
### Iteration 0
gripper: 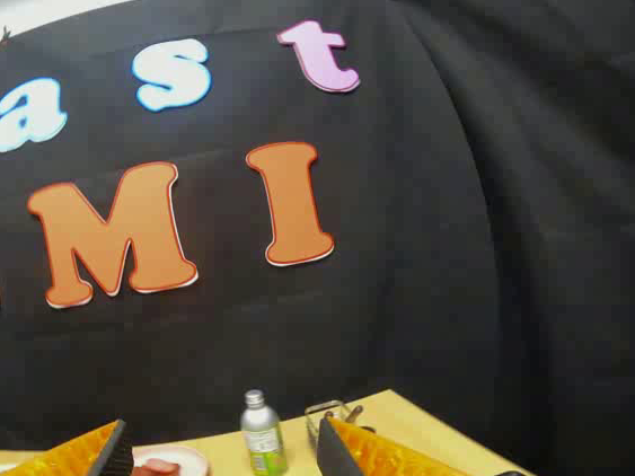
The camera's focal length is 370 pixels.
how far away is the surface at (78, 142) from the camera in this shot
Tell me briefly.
That's 28.0 inches.

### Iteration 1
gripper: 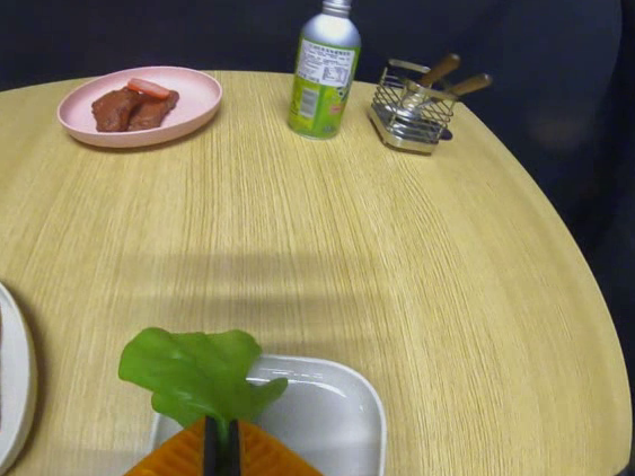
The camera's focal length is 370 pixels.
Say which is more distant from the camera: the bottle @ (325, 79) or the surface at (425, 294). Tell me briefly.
The bottle @ (325, 79) is the farther one.
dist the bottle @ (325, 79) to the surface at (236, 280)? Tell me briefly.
My estimate is 10.2 inches.
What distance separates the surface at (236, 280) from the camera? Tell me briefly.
About 10.8 inches.

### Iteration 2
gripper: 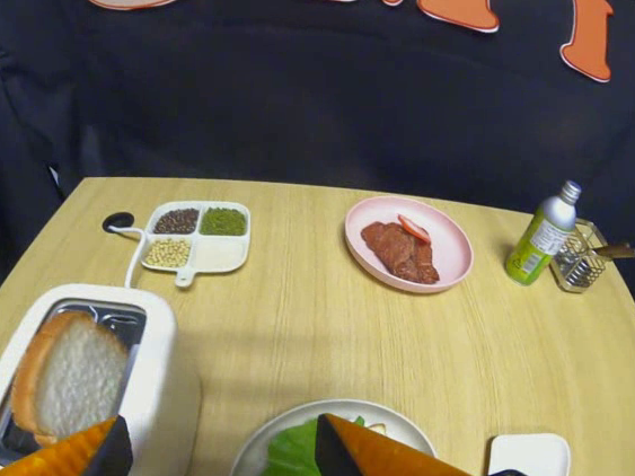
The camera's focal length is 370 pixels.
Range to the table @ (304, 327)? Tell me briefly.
Its depth is about 16.6 inches.
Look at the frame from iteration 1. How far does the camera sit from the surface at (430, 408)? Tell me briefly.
I'd estimate 9.2 inches.
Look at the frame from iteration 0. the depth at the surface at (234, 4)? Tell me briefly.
Around 34.7 inches.

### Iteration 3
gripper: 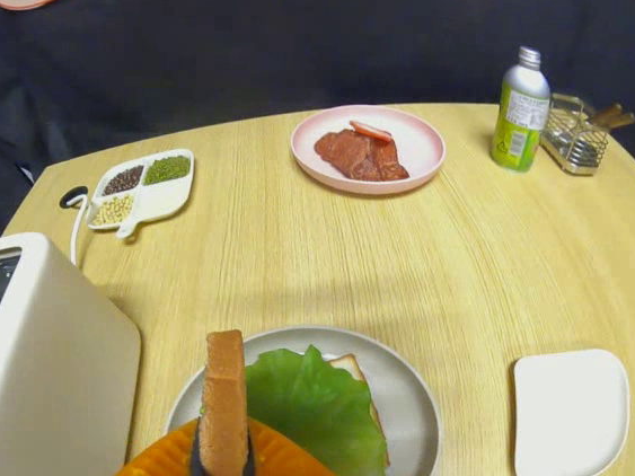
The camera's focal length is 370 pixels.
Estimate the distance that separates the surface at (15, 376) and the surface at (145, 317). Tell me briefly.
I get 7.8 inches.
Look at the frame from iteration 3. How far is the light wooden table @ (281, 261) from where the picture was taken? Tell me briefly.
Its depth is about 14.6 inches.
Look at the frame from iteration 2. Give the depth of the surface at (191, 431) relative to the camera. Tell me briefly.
Roughly 10.4 inches.
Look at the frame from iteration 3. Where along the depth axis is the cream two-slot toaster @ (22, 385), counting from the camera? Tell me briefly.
That's 5.1 inches.
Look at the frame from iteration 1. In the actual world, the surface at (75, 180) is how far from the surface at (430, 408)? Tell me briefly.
15.5 inches or so.
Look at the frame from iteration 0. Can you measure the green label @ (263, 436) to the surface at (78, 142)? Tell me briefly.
~32.0 inches
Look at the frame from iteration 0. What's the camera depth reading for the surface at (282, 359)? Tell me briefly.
Approximately 30.7 inches.
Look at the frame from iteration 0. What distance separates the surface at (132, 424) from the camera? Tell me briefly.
26.8 inches or so.
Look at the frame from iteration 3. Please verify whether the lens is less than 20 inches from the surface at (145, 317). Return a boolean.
true
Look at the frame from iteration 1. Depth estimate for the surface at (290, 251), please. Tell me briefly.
That's 12.1 inches.
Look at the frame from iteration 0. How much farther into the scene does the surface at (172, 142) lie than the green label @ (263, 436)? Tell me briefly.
11.2 inches farther.
